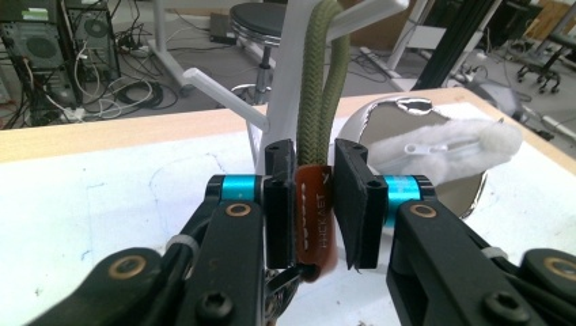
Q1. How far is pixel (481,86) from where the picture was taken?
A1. 72.5 inches or so.

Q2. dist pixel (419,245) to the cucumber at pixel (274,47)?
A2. I can't see the cucumber here.

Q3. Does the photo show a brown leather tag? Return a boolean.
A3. true

